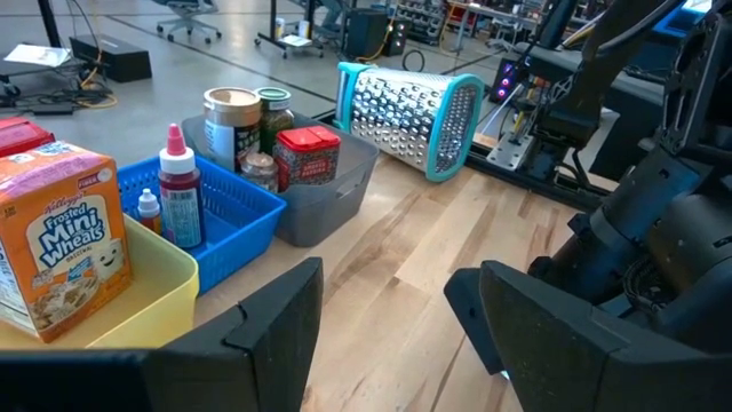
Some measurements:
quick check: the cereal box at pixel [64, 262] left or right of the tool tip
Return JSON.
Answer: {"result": "left"}
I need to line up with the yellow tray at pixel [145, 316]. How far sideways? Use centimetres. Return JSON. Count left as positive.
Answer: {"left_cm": 14.6}
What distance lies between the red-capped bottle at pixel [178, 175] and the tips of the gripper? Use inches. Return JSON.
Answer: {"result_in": 10.8}
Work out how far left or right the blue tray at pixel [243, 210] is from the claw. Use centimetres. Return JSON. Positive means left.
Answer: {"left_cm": 14.1}
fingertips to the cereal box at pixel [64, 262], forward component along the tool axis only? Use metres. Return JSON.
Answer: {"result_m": 0.121}
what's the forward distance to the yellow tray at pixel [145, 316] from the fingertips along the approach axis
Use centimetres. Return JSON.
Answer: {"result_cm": 9.1}
